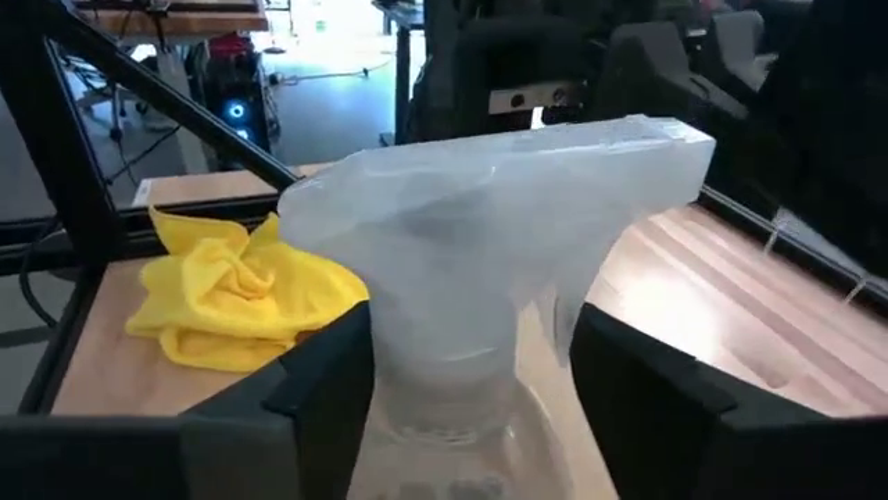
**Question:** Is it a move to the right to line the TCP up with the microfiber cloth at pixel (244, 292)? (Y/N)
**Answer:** N

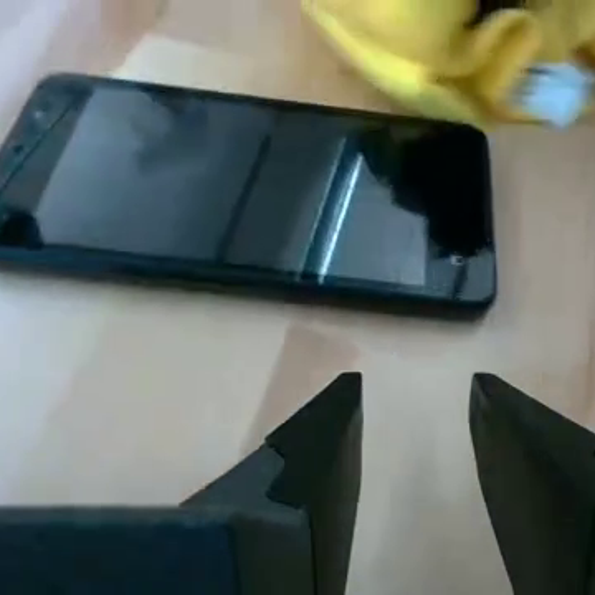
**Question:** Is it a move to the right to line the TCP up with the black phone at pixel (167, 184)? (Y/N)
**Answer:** N

